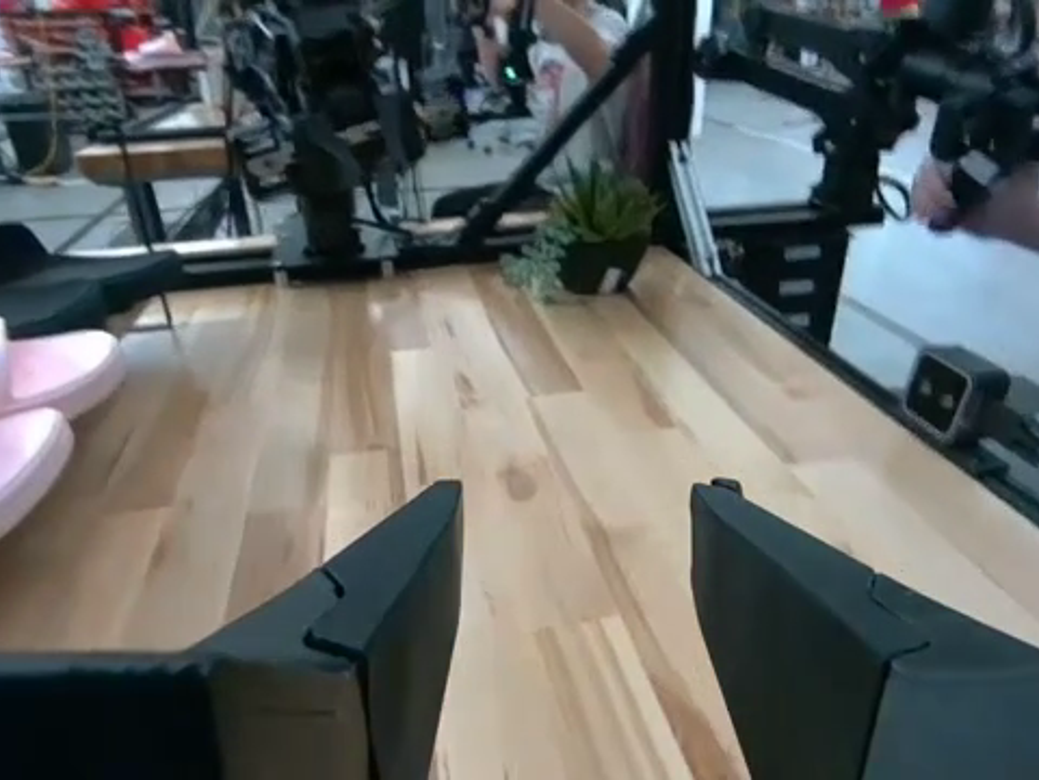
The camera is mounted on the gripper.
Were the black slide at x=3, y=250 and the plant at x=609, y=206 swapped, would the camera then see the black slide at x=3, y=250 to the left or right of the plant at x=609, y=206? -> right
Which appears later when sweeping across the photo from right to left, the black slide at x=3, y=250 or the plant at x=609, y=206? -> the black slide
